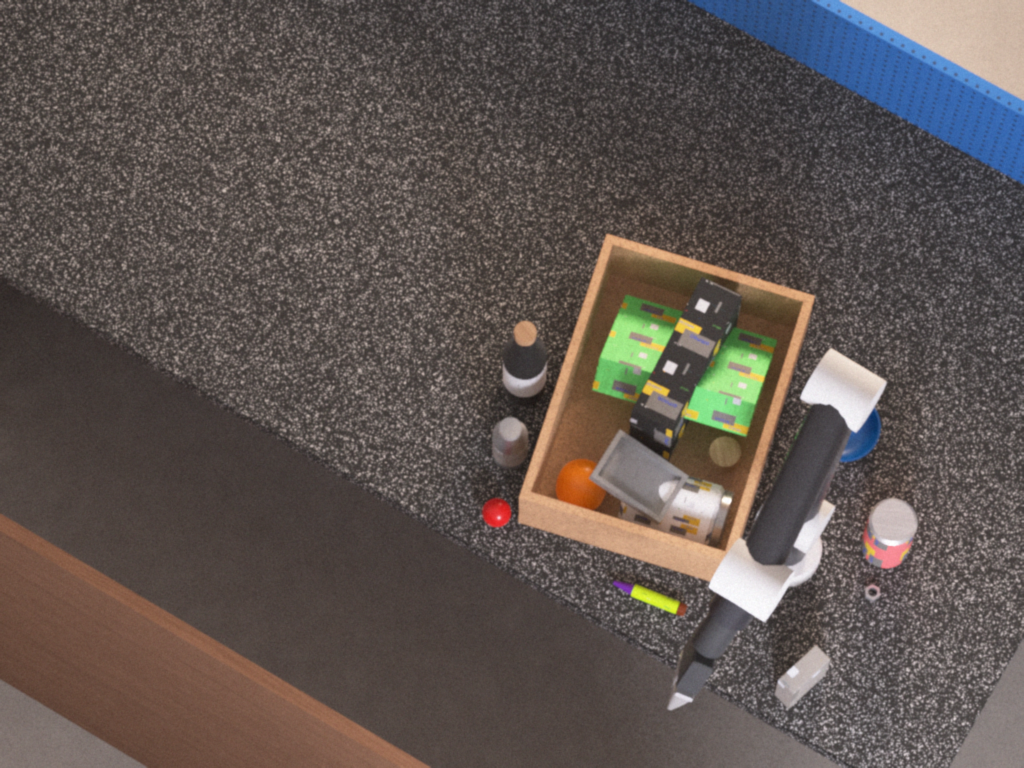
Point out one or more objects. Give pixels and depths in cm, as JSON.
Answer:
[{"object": "bottle", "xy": [524, 366], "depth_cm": 529.8}, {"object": "ball", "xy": [496, 512], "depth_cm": 535.4}]

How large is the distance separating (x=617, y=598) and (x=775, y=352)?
0.421 meters

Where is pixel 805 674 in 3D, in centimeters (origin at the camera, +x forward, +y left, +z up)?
(523.2, -39.4, -39.0)

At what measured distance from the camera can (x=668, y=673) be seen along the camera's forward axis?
6262mm

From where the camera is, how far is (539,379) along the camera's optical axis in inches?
210.90

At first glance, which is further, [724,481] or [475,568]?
[475,568]

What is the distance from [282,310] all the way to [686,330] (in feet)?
1.925

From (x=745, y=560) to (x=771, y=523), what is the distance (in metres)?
0.056

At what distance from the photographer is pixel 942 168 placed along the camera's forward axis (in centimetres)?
555.7

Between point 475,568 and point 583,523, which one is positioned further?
point 475,568

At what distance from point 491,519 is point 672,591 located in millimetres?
268

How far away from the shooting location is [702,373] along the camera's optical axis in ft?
17.405

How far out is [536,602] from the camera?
20.663 ft

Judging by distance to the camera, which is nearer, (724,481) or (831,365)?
(831,365)

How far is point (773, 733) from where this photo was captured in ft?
20.444

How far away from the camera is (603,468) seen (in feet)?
17.384

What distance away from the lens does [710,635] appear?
4935 mm

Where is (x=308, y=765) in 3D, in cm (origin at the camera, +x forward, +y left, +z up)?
(539.7, 28.2, -52.8)
